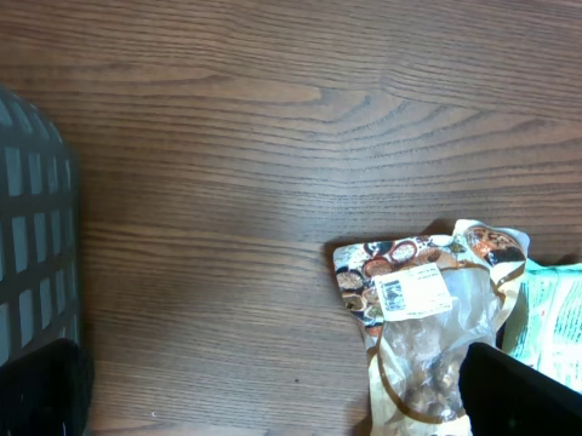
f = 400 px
From where the picture was taken, the spot at 298,110 is about 12.2 in away.
From where the picture was taken, the spot at 115,101 is about 11.6 in away.
From where the picture was taken, the spot at 302,346 is about 12.9 in away.
From where the picture was taken, the spot at 285,308 is about 12.7 in away.
From where the picture was taken, the spot at 371,254 is about 11.8 in away.
